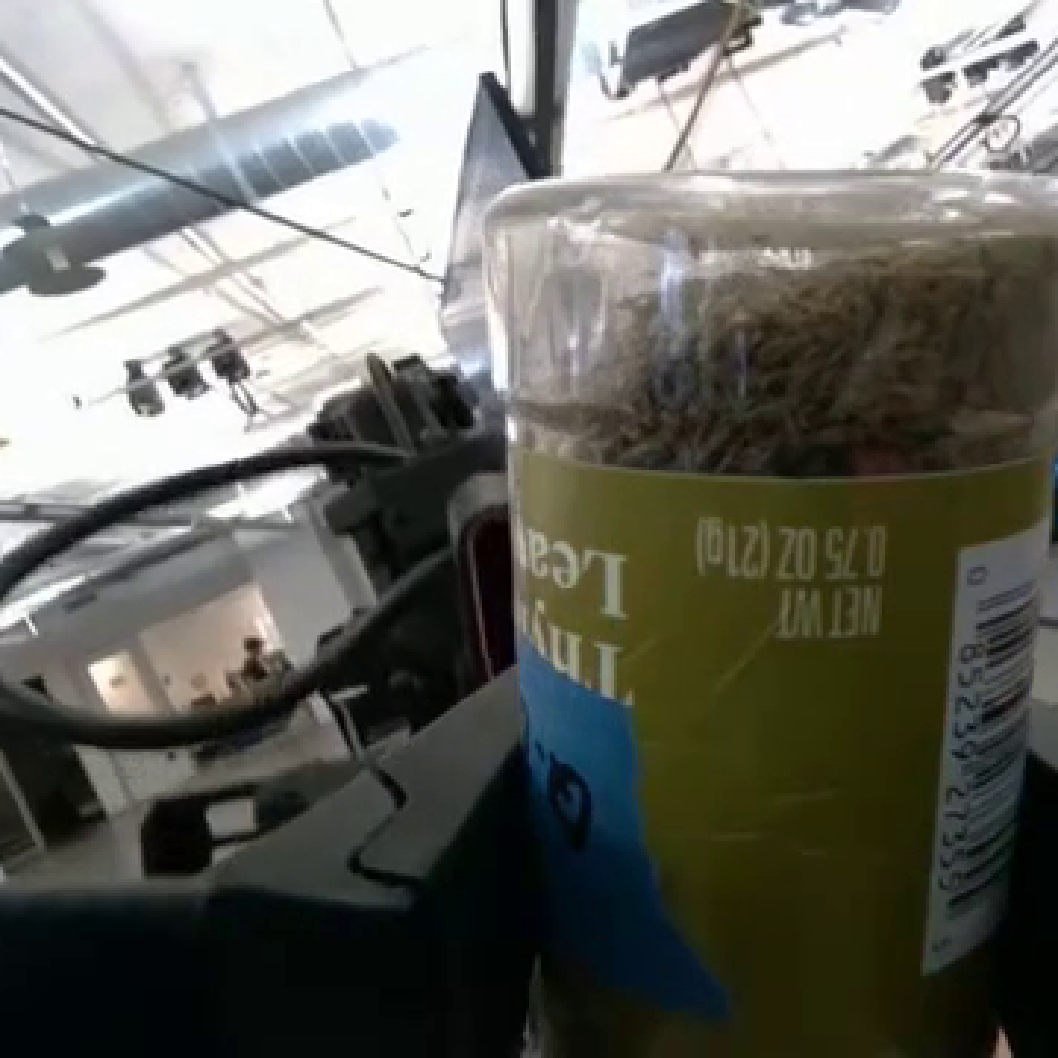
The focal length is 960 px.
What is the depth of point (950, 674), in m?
0.065
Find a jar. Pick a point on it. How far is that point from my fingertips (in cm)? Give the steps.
Where the fingertips would meet: pixel (752, 696), depth ≈ 10.9 cm
Jar: pixel (786, 589), depth ≈ 6.2 cm
Forward = object depth - fingertip depth = 6.2 - 10.9 = -4.7 cm
Right of the fingertips ≈ -0.2 cm
Down from the fingertips ≈ -1.5 cm
Total distance = √(forward² + right² + down²) = √((-4.7)² + (-0.2)² + (-1.5)²) = 4.9 cm
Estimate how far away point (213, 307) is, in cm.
419.4
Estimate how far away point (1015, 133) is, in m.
4.840
